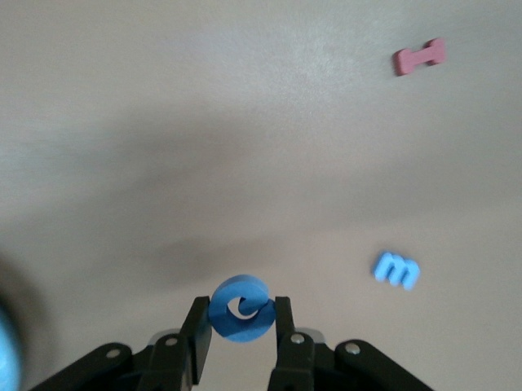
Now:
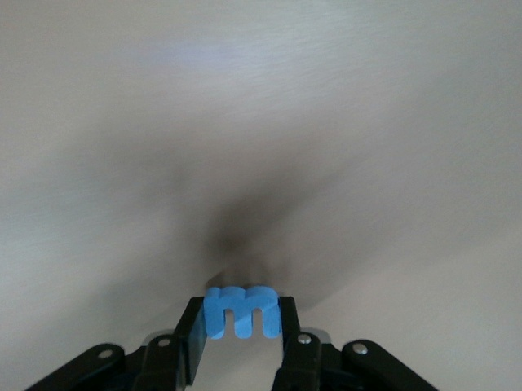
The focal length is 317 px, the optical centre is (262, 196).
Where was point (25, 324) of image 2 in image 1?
[243, 251]
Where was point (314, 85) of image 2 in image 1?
[474, 171]
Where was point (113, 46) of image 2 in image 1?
[385, 112]
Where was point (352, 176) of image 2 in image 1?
[470, 227]
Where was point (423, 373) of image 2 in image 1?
[454, 357]
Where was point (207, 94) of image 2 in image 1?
[419, 155]
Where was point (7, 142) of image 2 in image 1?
[298, 141]
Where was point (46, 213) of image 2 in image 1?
[296, 189]
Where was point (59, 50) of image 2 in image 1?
[355, 103]
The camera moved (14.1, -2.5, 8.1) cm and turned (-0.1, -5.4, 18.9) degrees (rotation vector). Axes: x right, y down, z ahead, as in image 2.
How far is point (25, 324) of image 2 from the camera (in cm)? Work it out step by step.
Match in image 1: (243, 251)
Lens distortion: small
Without the rotation = (243, 251) rotated by (0.1, 5.4, -18.9) degrees = (291, 249)
Disparity in x = 291 - 25 = 266 px
Pixels from centre = 291 - 262 = 29 px
Depth = (focal length * move right - pixels from centre * move ahead) / disparity = (317 * 14.1 - 29 * 8.1) / 266 = (4469.7 - 234.9) / 266 = 4234.8 / 266 = 15.9 cm
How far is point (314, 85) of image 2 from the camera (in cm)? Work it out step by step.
Match in image 1: (474, 171)
Lens distortion: small
Without the rotation = (474, 171) rotated by (0.1, 5.4, -18.9) degrees = (498, 92)
Disparity in x = 498 - 314 = 184 px
Pixels from centre = 498 - 262 = 236 px
Depth = (focal length * move right - pixels from centre * move ahead) / disparity = (317 * 14.1 - 236 * 8.1) / 184 = (4469.7 - 1911.6) / 184 = 2558.1 / 184 = 13.9 cm
